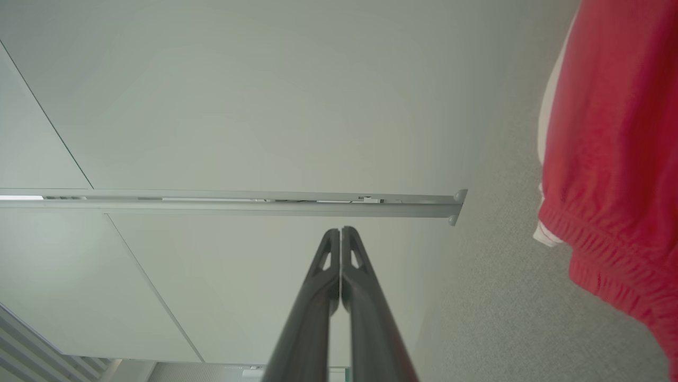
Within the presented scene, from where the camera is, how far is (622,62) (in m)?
0.09

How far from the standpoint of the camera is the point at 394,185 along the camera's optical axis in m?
0.69

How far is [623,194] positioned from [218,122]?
67.8 centimetres

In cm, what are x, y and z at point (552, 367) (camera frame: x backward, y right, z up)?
(-19.5, 16.9, -12.2)

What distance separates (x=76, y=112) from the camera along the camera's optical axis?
0.61 meters

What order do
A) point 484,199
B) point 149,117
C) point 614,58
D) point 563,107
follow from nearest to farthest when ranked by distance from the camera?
point 614,58 < point 563,107 < point 484,199 < point 149,117

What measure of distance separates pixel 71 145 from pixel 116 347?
123.9 cm

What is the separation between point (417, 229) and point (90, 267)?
1.19 meters

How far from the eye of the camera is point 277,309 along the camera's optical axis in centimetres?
103.8

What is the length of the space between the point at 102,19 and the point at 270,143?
1.319ft

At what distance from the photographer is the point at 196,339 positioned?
1.23 meters

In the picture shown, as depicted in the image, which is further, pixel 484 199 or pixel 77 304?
pixel 77 304

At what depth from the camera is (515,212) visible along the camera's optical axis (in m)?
0.25

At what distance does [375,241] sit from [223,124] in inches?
20.52

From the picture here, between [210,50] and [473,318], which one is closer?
[473,318]

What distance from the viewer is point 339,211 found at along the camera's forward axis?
0.74 meters

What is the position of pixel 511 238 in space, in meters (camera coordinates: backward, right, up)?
(-0.257, 0.174, -0.027)

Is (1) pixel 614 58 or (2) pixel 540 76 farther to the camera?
(2) pixel 540 76

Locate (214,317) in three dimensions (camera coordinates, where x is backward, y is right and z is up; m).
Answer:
(-1.099, -0.520, -0.447)

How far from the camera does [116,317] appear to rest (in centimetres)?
116.0

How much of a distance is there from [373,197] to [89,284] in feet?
3.91

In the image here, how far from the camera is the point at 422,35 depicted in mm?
486

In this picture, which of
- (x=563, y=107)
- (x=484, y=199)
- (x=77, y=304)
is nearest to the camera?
(x=563, y=107)
